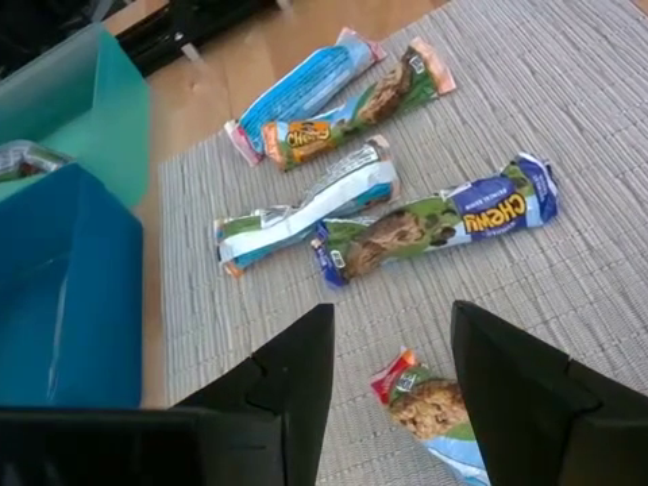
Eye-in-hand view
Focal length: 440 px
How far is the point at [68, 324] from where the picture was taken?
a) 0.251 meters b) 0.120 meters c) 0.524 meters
a)
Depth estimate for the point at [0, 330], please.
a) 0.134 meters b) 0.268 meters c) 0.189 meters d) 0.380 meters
d)
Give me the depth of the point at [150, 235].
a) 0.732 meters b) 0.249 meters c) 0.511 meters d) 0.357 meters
d)
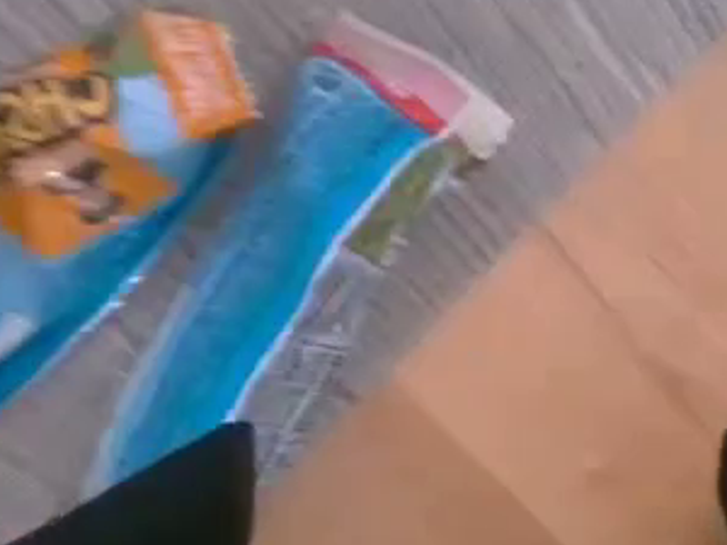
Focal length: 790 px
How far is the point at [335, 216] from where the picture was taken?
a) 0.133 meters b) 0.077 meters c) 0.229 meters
a)
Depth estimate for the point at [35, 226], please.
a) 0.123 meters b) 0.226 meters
a)
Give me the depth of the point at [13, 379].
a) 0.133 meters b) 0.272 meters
a)
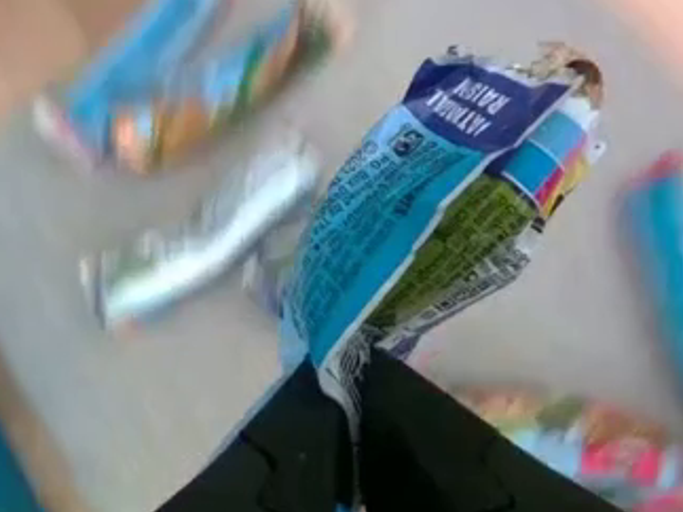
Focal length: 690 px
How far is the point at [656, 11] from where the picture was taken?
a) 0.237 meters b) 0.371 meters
b)
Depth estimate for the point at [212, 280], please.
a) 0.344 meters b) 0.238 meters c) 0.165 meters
a)
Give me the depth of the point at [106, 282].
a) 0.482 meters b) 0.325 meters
b)
